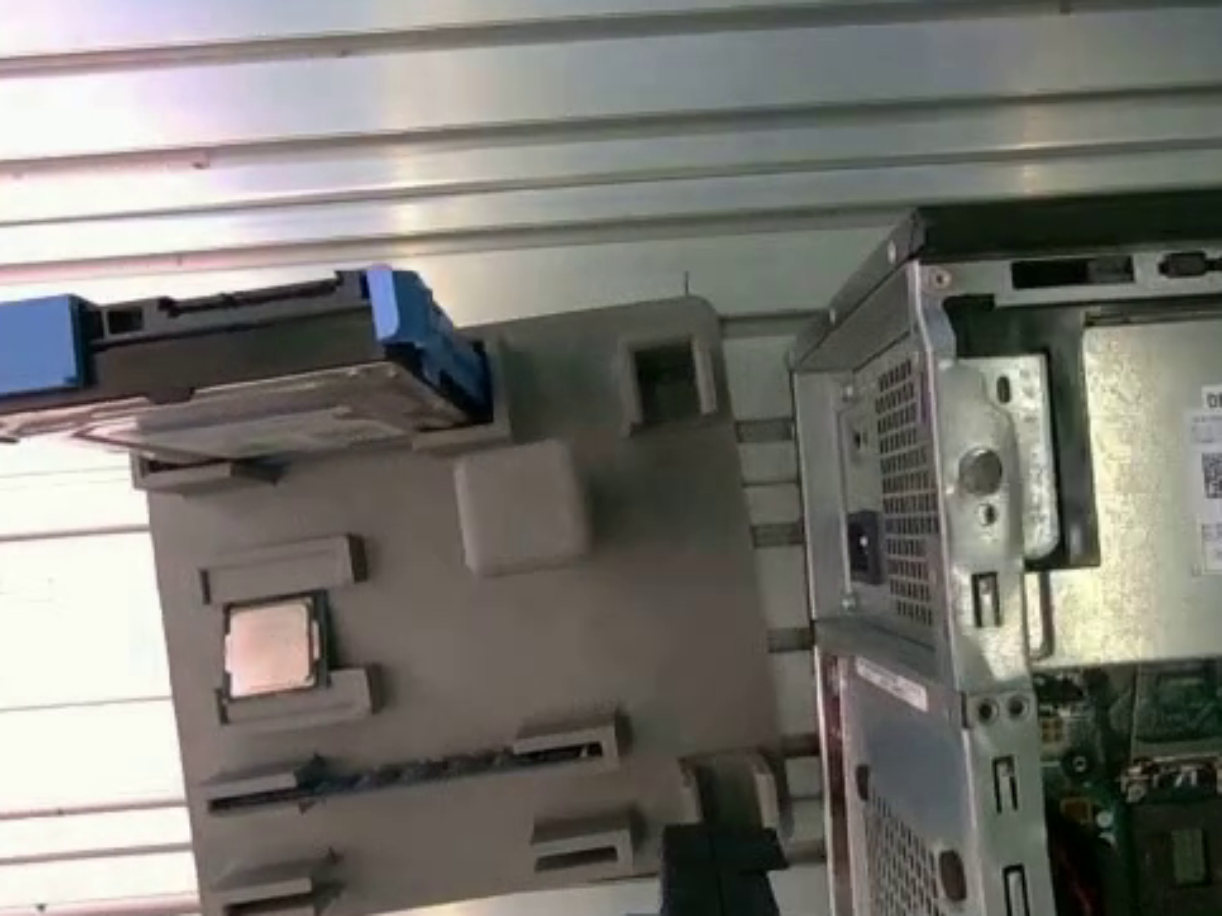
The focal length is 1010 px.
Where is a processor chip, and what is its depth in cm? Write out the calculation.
Pixel: (269, 638)
Endpoints: (226, 653), (318, 642)
Size in pixels = √((318 − 226)² + (653 − 642)²) = 93 px
Physical size ≈ 3.3 cm
Depth = focal length × physical size ÷ size in pixels = 1010 × 3.3 ÷ 93 = 35.8 cm
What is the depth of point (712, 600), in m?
0.370
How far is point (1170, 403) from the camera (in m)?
0.223
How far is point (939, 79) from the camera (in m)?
0.386
